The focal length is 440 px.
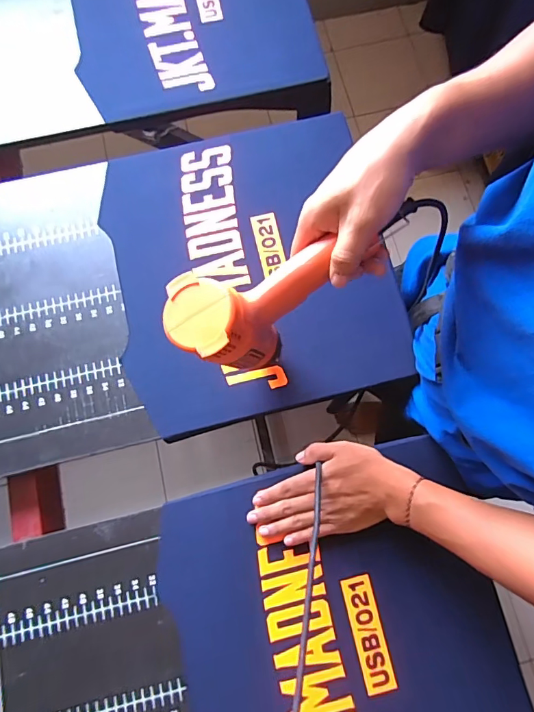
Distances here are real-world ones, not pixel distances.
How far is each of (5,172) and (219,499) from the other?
1.966 ft

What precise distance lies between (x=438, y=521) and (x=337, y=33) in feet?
6.660

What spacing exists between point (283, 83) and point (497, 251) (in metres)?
0.503

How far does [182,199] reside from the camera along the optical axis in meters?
0.629

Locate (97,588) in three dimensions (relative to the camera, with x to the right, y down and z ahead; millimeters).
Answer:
(-192, 267, 524)

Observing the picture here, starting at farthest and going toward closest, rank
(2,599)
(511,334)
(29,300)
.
1. (29,300)
2. (2,599)
3. (511,334)

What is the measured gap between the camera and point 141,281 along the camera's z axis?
596 mm

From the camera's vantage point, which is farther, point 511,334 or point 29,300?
point 29,300

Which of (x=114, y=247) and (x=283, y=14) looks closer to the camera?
(x=114, y=247)

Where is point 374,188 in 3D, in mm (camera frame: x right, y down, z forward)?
(79, -121, 313)

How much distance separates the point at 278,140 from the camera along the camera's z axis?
0.641 meters

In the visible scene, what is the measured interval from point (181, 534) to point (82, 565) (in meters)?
0.117

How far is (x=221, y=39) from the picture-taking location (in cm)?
69.4

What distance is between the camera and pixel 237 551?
53.6 cm

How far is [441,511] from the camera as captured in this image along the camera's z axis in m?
0.428

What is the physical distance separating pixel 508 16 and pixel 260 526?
1276 millimetres

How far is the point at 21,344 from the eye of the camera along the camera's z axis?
0.597m

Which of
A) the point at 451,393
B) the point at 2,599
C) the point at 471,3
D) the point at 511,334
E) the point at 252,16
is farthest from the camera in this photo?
the point at 471,3

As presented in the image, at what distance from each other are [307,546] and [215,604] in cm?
12.7

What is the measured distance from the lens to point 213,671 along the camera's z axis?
50.9 centimetres

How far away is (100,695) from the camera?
0.501 meters

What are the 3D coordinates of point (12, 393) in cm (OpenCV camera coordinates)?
(-32.0, 4.7, 58.4)

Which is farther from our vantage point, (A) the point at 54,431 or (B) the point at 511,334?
(A) the point at 54,431
